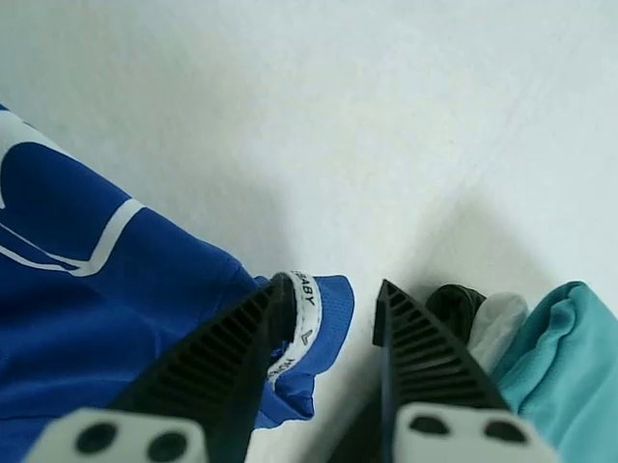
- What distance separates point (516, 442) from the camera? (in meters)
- 0.072 m
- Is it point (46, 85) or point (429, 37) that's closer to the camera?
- point (46, 85)
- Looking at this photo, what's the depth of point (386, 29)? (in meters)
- 0.216 m
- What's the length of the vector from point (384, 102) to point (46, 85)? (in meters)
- 0.150 m
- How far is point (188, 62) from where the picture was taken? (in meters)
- 0.192 m
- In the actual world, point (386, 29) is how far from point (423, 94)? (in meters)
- 0.037 m
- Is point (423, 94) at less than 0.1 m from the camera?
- no
